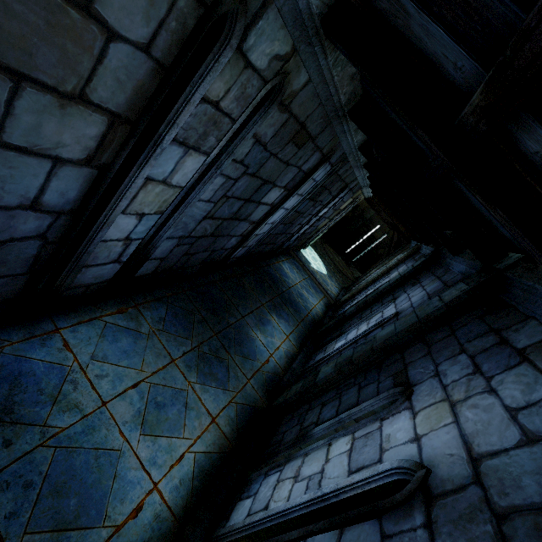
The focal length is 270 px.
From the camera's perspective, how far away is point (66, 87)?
62.2 inches

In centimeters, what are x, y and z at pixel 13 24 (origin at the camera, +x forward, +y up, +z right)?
(125, 114, -119)

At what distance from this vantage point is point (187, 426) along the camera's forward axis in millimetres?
3639

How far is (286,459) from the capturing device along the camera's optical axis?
3109 mm

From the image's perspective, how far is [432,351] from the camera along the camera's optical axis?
304 centimetres

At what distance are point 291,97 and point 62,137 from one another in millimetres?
2311

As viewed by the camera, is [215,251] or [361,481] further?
[215,251]

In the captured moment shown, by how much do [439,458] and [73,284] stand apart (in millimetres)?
3958

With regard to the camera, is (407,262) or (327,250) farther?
(327,250)

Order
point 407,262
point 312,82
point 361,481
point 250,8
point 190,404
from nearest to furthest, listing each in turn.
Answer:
point 250,8, point 361,481, point 312,82, point 190,404, point 407,262

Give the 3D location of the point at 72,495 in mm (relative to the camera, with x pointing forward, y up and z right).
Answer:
(2459, -2040, -1802)

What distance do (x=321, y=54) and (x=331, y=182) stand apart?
458cm

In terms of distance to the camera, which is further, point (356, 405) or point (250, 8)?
point (356, 405)

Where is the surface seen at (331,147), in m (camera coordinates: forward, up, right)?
(5.07, 2.31, 1.13)

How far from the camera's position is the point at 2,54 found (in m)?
1.30

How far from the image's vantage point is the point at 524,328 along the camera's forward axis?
2334 mm

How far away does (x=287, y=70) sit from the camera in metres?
2.65

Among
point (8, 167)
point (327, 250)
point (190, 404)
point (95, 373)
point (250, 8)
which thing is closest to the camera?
point (8, 167)

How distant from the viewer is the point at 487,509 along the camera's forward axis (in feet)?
4.44

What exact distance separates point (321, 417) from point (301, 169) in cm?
403

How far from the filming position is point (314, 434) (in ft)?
10.6

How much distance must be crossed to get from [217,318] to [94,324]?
230cm

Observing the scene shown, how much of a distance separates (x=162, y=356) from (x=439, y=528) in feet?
11.9
